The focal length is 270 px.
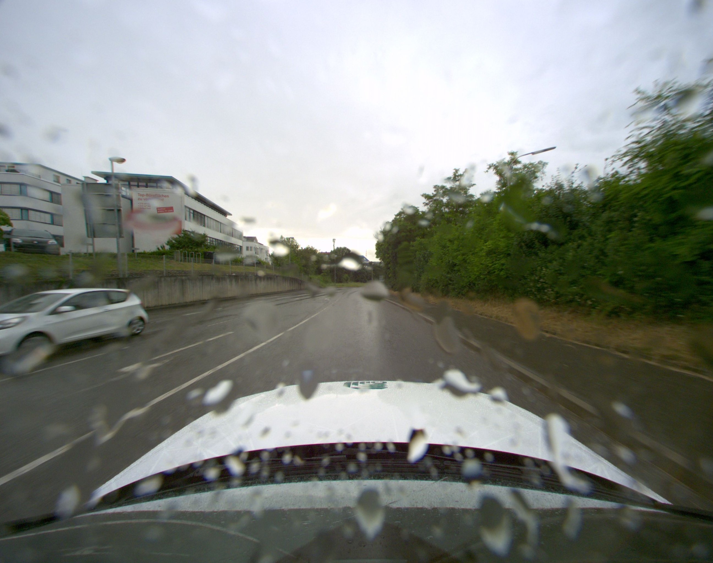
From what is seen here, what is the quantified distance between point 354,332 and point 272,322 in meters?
4.04

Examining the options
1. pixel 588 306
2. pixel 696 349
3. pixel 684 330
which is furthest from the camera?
pixel 588 306

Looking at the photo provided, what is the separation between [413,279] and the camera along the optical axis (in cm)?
2506

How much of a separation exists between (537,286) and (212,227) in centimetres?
5092

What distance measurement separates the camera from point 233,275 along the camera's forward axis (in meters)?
24.6

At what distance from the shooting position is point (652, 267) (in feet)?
16.4

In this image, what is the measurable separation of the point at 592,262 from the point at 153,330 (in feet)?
43.0

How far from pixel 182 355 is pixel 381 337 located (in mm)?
4651

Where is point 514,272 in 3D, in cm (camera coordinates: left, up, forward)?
(-553, 27, 965)

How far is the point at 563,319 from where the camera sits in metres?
7.15

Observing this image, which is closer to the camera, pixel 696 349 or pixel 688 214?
pixel 696 349

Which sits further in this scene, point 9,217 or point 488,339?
point 9,217

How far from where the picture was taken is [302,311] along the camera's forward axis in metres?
13.7

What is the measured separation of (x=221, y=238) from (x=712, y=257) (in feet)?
188

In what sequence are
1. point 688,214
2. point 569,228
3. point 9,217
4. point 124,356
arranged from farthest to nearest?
1. point 9,217
2. point 569,228
3. point 124,356
4. point 688,214

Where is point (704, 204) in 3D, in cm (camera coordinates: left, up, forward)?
(-577, 125, 449)

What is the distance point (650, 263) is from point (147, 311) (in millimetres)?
13047

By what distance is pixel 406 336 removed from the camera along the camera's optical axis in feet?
24.4

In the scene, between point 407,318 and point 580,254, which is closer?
point 580,254

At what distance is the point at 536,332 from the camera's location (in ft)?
23.3

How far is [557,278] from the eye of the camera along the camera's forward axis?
24.8 ft

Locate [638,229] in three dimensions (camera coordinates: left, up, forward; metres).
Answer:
(-7.21, 1.31, 6.94)

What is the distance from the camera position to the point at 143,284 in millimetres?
15047
